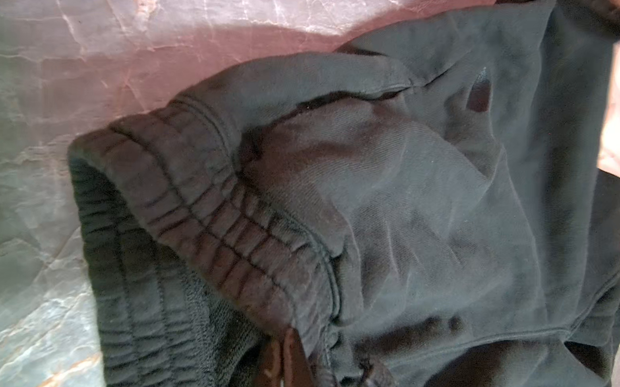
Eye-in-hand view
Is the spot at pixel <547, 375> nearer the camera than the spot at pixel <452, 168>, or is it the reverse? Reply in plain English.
Of the two, the spot at pixel <547, 375> and the spot at pixel <452, 168>, the one nearest the camera is the spot at pixel <452, 168>.

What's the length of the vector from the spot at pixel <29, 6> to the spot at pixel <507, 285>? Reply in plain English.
Between the spot at pixel <29, 6> and the spot at pixel <507, 285>, the distance is 327 mm.

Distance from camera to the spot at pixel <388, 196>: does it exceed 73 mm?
Yep

